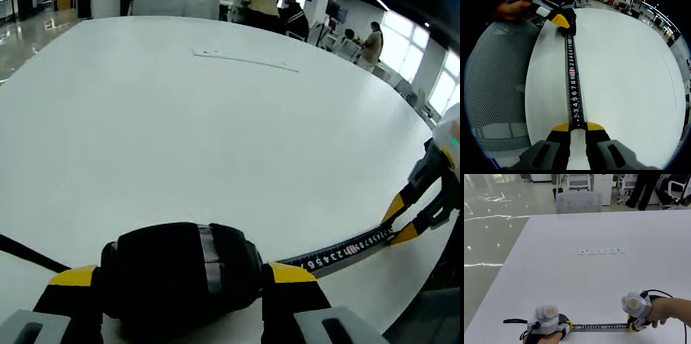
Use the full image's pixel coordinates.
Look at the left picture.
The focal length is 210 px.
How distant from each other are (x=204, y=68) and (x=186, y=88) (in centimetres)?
8.8

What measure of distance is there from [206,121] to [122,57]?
0.887ft

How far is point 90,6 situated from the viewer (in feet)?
9.387

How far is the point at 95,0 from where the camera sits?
9.219 ft

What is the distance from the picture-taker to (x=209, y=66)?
373 millimetres

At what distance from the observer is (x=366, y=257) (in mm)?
185

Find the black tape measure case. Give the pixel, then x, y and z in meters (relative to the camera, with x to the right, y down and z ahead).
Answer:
(180,274), at (-0.018, 0.040, 0.075)

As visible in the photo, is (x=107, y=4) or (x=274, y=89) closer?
(x=274, y=89)

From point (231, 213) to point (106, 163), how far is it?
5.18 inches

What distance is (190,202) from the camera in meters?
0.184

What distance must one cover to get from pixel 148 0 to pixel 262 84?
3.160 ft

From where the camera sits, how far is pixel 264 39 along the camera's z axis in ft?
2.071

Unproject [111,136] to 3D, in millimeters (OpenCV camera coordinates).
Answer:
(-133, -40, 211)

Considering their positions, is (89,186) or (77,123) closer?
(89,186)

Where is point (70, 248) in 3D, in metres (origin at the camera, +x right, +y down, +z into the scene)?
(-0.124, 0.065, 0.128)

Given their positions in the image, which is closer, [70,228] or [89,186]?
[70,228]

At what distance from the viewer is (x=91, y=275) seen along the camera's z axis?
77 mm

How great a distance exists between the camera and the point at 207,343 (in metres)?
0.115
